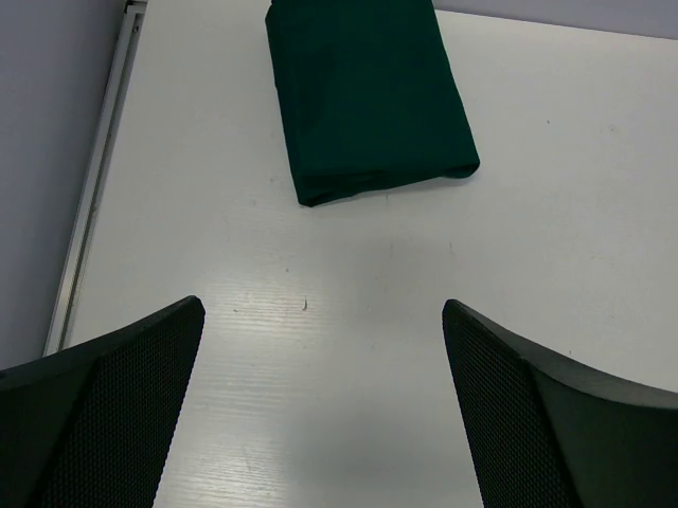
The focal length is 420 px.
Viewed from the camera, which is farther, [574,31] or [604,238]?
[574,31]

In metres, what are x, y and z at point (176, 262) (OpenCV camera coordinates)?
(-0.163, 0.006, 0.419)

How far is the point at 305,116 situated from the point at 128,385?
1.157 ft

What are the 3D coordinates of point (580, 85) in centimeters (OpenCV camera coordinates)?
(30.3, -21.5, 51.3)

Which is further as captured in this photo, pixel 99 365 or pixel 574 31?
pixel 574 31

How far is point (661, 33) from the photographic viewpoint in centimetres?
53.7

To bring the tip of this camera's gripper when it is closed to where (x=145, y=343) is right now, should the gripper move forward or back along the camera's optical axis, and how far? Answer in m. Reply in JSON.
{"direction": "back", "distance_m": 0.043}

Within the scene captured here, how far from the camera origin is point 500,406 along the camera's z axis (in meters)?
0.096

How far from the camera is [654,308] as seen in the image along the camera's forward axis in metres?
0.446

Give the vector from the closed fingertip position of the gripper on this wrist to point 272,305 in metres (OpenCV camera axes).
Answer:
(-0.059, 0.031, 0.266)

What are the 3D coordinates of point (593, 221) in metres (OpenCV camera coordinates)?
(0.291, -0.040, 0.467)

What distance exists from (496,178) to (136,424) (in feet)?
1.492

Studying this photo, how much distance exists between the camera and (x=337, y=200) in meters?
0.449

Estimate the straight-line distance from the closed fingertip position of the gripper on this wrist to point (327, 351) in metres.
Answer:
0.270

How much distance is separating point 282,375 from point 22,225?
0.905ft

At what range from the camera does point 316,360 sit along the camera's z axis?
1.330 feet

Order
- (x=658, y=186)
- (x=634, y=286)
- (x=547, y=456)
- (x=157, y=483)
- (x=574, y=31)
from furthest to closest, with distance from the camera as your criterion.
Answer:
(x=574, y=31), (x=658, y=186), (x=634, y=286), (x=157, y=483), (x=547, y=456)

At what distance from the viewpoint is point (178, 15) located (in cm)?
49.2

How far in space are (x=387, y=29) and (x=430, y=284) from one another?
0.284 meters

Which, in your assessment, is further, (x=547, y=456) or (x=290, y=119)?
(x=290, y=119)

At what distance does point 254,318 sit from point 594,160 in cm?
43.2

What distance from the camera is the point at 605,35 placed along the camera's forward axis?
53.7cm

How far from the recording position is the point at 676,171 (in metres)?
0.492

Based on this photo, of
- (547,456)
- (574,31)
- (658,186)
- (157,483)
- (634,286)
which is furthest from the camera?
(574,31)

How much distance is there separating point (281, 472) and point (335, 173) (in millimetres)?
284

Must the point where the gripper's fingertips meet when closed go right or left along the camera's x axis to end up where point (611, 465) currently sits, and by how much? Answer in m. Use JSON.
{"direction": "right", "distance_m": 0.045}

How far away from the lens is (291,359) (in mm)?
404
